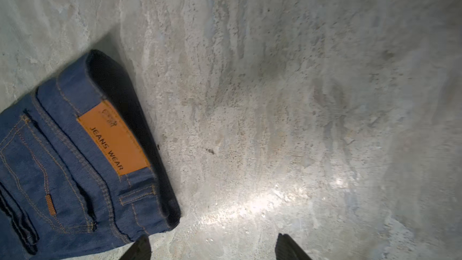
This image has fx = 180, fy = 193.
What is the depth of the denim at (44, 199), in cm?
25.3
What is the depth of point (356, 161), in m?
0.14
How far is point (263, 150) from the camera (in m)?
0.16
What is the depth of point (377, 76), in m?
0.12
